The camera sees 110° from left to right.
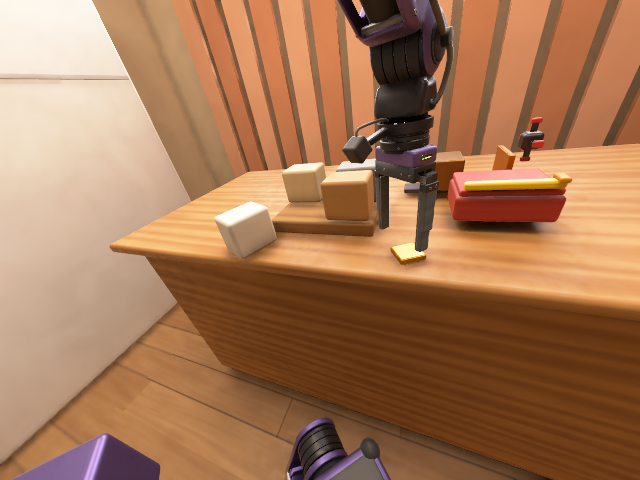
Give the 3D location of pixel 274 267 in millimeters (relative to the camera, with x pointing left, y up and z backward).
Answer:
(95, -57, -467)

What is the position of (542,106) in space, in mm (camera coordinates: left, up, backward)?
(-1158, 695, -1167)

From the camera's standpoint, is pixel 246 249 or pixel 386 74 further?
pixel 246 249

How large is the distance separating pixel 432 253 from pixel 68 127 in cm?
163.4

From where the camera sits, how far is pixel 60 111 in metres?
1.03

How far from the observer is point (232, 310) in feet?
2.44

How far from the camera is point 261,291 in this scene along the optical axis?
24.51 inches

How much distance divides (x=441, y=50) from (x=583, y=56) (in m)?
1.49

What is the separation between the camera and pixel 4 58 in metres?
0.89

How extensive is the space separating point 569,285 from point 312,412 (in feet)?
3.17

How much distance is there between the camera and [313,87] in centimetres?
148.3

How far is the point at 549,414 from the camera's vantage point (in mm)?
494

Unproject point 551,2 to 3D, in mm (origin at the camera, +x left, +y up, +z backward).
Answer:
(-1074, 1102, -1040)

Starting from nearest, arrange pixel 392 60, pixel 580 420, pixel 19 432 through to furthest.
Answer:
pixel 392 60, pixel 580 420, pixel 19 432

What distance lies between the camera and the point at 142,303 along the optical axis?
139.7cm

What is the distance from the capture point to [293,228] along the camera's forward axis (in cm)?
54.9

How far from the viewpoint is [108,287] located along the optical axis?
4.049 ft

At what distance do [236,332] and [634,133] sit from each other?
2.07m

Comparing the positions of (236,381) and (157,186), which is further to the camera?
(157,186)

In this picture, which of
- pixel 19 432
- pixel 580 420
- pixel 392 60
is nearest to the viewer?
pixel 392 60

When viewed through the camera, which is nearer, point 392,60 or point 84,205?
point 392,60

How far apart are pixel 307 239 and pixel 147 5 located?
240.3cm

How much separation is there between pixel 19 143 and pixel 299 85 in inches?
55.21
